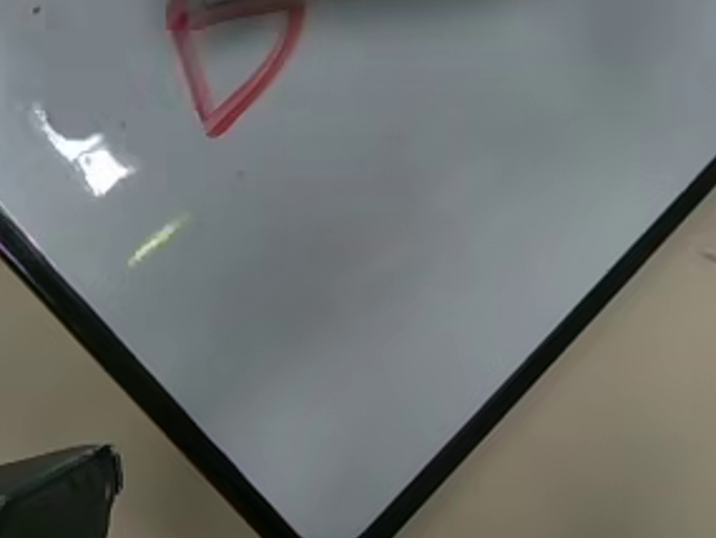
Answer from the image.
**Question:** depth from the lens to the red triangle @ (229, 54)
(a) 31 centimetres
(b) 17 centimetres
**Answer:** b

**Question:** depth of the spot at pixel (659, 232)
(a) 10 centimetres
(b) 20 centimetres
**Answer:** b

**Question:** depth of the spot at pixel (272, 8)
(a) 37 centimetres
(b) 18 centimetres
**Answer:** b

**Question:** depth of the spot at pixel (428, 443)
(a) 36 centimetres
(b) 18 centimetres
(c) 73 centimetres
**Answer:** b

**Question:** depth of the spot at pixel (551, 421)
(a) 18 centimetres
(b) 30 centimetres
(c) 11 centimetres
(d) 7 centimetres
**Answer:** a

